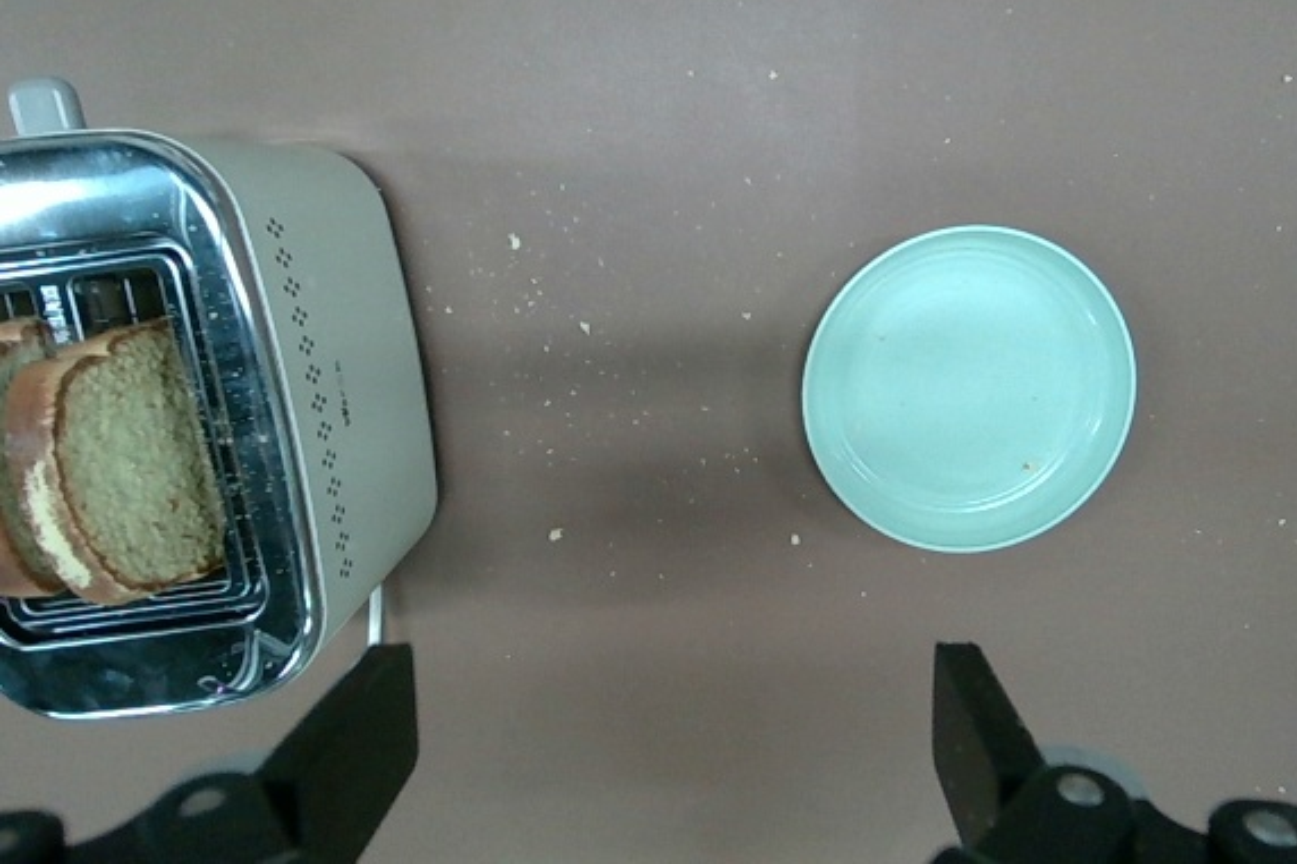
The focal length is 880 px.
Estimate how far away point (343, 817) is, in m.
0.12
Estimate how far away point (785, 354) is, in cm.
53.7
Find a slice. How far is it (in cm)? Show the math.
Position in the image: (103, 427)
Edge pixels: (78, 346), (144, 594)
Size in pixels = √((144 - 78)² + (594 - 346)²) = 257 px
Physical size ≈ 9.9 cm
Depth = focal length × physical size / size in pixels = 880 × 9.9 / 257 = 33.9 cm
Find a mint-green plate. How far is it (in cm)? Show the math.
Position in the image: (969, 366)
Edge pixels: (803, 388), (1134, 388)
Size in pixels = 1134 - 803 = 331 px
Physical size ≈ 19.7 cm
Depth = focal length × physical size / size in pixels = 880 × 19.7 / 331 = 52.4 cm
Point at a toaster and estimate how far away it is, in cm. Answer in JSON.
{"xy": [259, 246], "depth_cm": 36.3}
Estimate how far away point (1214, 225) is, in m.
0.53
